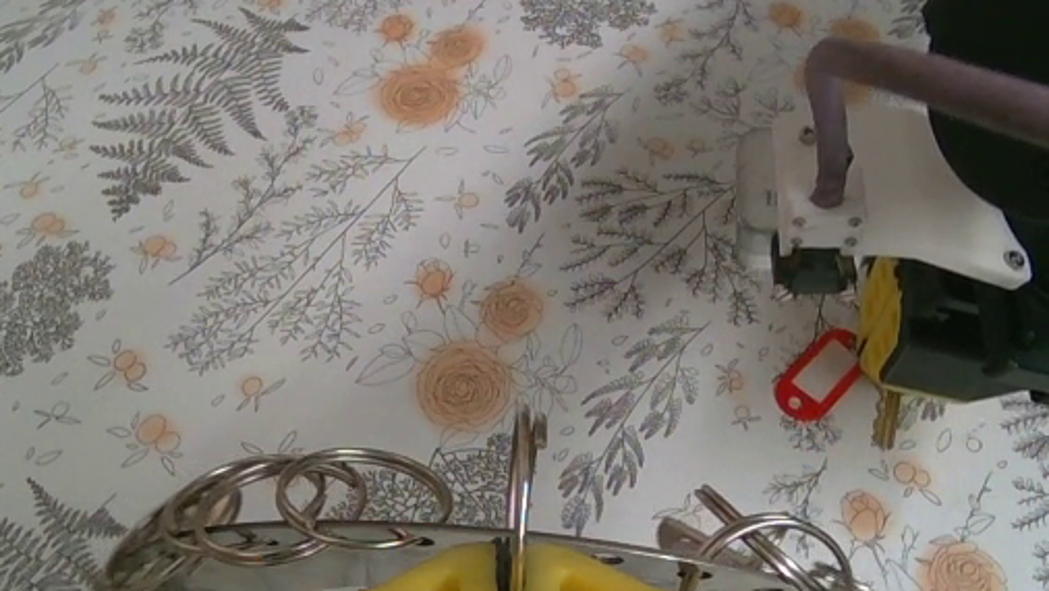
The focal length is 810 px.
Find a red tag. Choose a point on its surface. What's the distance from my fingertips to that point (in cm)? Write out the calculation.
Where the fingertips would meet: pixel (509, 587), depth ≈ 9.4 cm
Red tag: pixel (821, 372), depth ≈ 33.4 cm
Ahead = object depth − fingertip depth = 33.4 − 9.4 = 24.0 cm
Right of the fingertips ≈ 13.4 cm
Down from the fingertips ≈ -0.1 cm
Total distance = √(ahead² + right² + down²) = √(24.0² + 13.4² + (-0.1)²) = 27.5 cm
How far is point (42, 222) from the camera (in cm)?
38.9
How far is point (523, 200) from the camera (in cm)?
38.8
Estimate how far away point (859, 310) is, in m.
0.350
